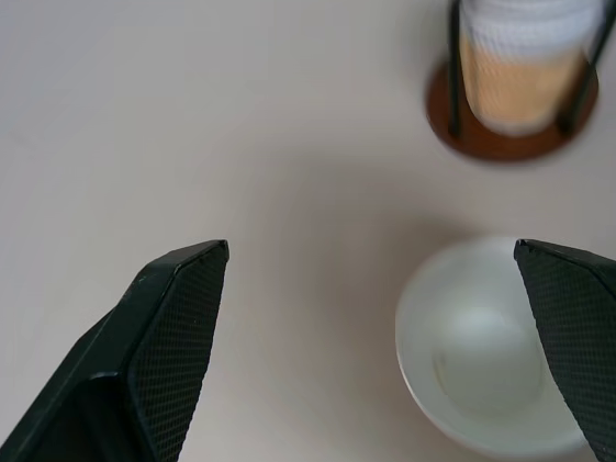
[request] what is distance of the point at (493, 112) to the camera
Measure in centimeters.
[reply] 24.8 cm
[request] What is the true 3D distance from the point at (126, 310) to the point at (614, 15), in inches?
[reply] 9.3 in
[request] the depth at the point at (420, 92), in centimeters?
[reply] 28.8 cm
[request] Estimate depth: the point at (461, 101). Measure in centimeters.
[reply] 26.6 cm
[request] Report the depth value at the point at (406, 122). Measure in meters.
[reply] 0.283 m
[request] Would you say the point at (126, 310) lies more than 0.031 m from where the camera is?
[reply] yes
